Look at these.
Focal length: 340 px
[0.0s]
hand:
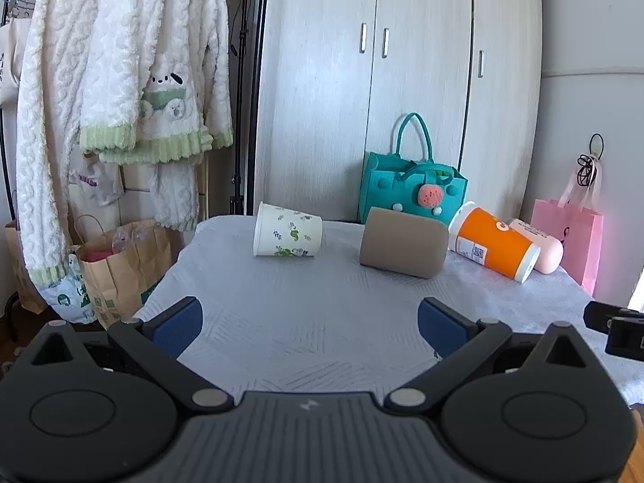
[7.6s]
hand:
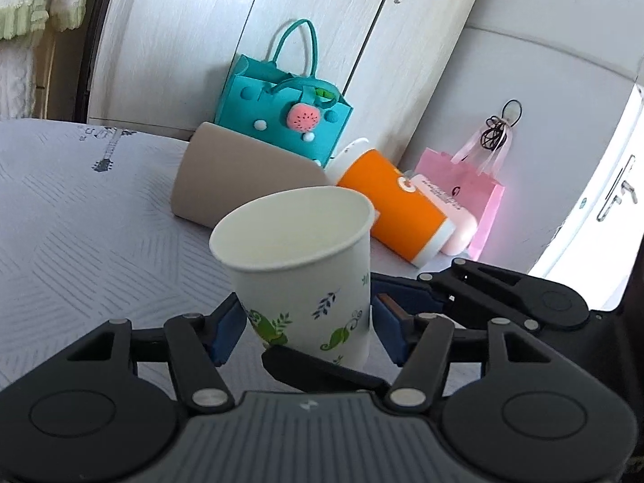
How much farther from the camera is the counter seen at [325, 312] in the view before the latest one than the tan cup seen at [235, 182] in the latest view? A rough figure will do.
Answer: 4 in
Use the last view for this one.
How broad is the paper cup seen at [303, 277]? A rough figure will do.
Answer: roughly 2 in
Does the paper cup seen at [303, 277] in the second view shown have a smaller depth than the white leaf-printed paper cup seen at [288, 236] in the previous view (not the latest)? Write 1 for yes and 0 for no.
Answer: 1
